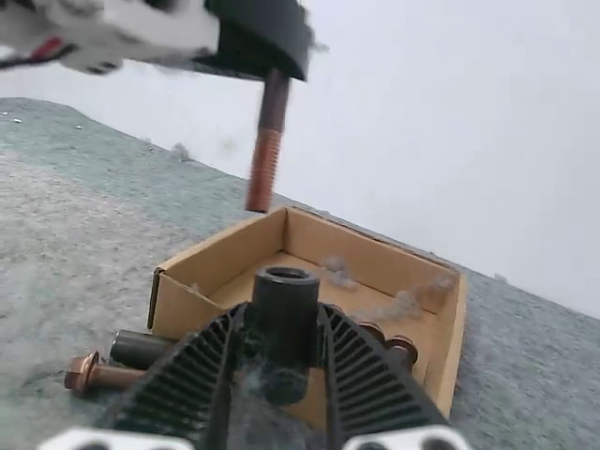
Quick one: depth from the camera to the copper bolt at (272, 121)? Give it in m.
Looks like 0.153 meters.
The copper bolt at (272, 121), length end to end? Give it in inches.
2.0 inches, roughly.
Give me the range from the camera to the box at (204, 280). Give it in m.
About 0.276 meters from the camera.
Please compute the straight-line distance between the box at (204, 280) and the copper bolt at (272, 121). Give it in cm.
It's about 15.2 centimeters.
